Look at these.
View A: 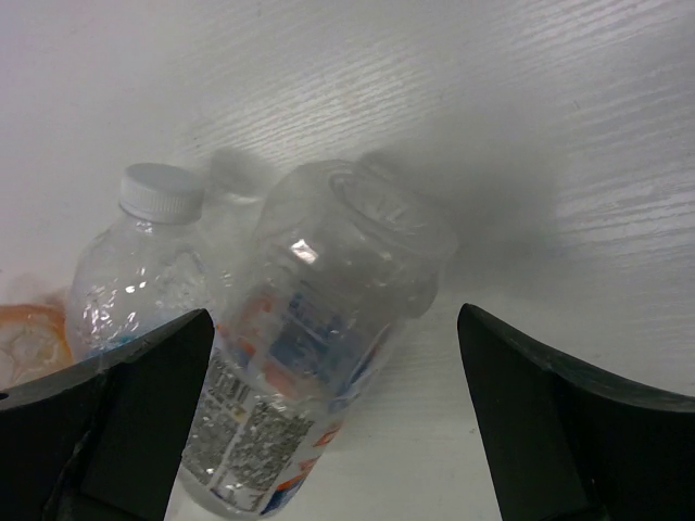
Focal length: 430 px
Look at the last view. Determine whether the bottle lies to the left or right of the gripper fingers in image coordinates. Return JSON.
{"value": "left"}
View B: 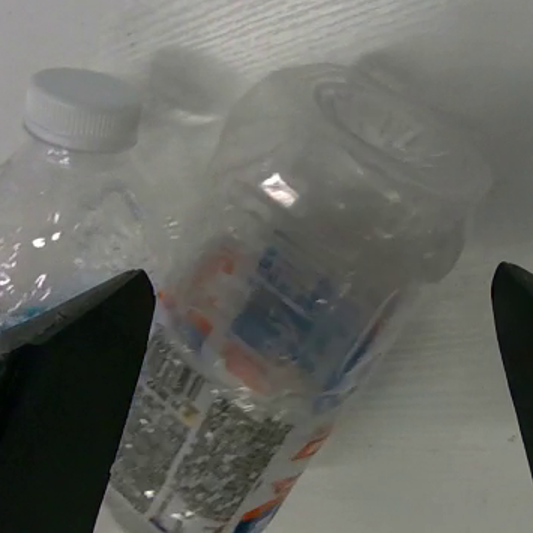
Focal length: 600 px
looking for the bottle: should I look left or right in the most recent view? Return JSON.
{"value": "left"}
